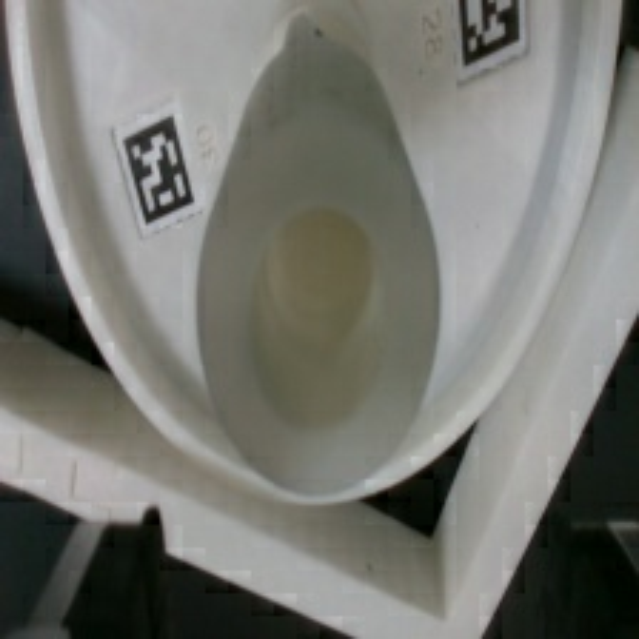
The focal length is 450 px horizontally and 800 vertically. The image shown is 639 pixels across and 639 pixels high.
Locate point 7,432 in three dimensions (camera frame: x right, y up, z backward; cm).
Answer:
(-12.5, -2.6, -17.8)

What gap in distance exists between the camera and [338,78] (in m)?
0.082

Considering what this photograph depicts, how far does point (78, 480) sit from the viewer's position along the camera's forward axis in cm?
18.5

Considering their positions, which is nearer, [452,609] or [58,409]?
[58,409]

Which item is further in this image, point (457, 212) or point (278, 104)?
point (457, 212)

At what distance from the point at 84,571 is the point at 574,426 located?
176 mm

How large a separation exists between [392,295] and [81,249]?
0.139 meters

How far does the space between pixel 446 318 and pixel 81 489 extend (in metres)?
0.158

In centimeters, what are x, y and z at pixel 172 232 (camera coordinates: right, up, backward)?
(-6.0, 1.8, -17.9)

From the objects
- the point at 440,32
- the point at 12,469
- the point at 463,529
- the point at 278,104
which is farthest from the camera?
the point at 463,529

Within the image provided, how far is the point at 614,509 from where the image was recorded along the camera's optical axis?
0.760 feet

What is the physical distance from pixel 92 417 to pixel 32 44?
8.5cm

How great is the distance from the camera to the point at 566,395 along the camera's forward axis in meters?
0.177

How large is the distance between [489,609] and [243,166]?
0.625ft

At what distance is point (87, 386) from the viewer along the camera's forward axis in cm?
19.5

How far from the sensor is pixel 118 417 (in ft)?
0.637

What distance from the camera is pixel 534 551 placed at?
23.8 cm

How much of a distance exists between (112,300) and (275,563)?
9.3cm

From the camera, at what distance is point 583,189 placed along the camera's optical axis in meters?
0.167

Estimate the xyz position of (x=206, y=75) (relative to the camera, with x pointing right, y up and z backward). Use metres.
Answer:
(-0.042, 0.049, -0.163)

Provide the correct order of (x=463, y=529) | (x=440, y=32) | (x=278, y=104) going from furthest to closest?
(x=463, y=529)
(x=440, y=32)
(x=278, y=104)

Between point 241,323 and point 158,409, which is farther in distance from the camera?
point 158,409

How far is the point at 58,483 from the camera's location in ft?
0.607
